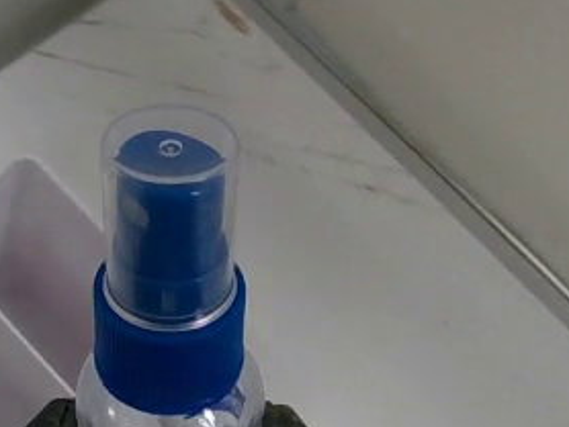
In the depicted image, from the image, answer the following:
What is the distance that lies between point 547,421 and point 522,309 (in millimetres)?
72

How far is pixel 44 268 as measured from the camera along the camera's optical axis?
0.373m

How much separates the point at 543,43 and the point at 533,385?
0.654 ft

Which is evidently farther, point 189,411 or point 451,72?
point 451,72

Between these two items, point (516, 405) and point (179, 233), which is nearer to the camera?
point (179, 233)

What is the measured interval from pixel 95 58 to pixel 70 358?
0.647ft

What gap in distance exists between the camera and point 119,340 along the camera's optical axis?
0.374ft

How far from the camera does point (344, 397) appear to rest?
45.4 centimetres

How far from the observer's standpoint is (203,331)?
114mm

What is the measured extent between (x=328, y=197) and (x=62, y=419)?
1.283 feet

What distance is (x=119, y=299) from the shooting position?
0.366ft

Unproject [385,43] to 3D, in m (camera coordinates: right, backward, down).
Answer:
(0.063, -0.540, -0.106)

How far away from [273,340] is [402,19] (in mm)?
213

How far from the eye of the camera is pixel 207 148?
10.5 centimetres

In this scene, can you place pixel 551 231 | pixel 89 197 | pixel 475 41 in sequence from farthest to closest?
pixel 551 231
pixel 475 41
pixel 89 197

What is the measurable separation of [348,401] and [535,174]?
18.7cm

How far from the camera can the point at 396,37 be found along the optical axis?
529 mm

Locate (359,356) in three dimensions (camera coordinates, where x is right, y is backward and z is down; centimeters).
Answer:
(4.4, -46.8, 8.4)

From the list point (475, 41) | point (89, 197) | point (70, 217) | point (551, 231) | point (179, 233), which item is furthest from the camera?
point (551, 231)

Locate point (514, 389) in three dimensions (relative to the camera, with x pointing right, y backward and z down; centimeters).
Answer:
(14.0, -49.2, 10.8)

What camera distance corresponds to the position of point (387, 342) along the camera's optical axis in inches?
18.83

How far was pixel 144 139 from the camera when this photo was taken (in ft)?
0.340

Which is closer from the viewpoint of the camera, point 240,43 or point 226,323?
point 226,323
